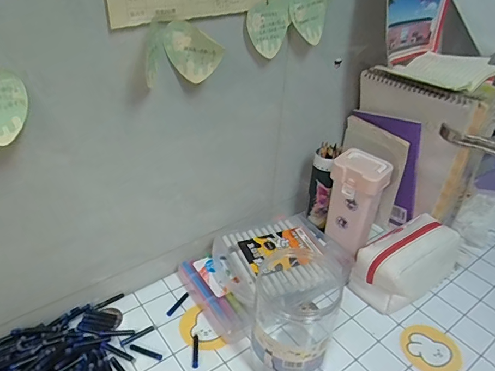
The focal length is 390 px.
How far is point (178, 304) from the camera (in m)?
0.577
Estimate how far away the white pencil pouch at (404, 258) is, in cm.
63.1
